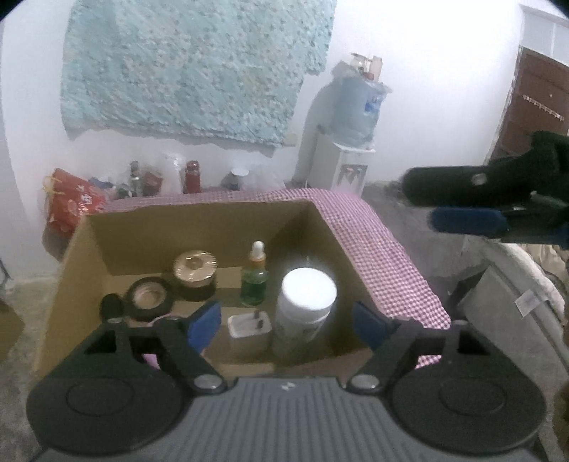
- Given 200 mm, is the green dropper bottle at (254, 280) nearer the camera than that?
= no
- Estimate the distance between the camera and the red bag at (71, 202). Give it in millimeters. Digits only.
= 692
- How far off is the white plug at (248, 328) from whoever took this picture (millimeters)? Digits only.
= 271
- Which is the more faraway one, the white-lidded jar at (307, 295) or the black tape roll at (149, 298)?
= black tape roll
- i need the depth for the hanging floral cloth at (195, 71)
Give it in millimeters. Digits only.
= 1004
